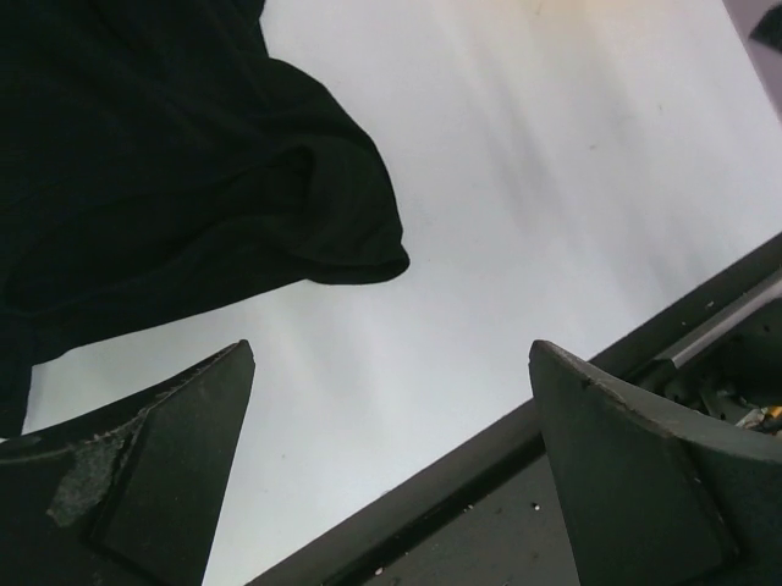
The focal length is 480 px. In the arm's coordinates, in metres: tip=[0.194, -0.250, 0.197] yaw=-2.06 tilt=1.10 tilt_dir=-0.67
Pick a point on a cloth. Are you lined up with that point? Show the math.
Cloth: at (186, 176)
Going straight down, the gripper lands at: (302, 372)
Offset right in the image ~ -0.077 m
Offset up in the image ~ 0.111 m
Image right, in the arm's axes = (cos(yaw), sin(yaw)) = (cos(-2.06), sin(-2.06)) = (-0.470, -0.883)
Image up, in the arm's axes = (-sin(yaw), cos(yaw)) = (0.883, -0.470)
Move = offset right * image right + offset up * image up = -0.077 * (-0.470, -0.883) + 0.111 * (0.883, -0.470) = (0.134, 0.016) m
Target = tip + move = (0.194, -0.250) + (0.134, 0.016) = (0.328, -0.234) m
Distance to move = sqrt(0.134**2 + 0.016**2) = 0.135 m
Lined up (within 0.02 m)? 0.135 >= 0.02, so no
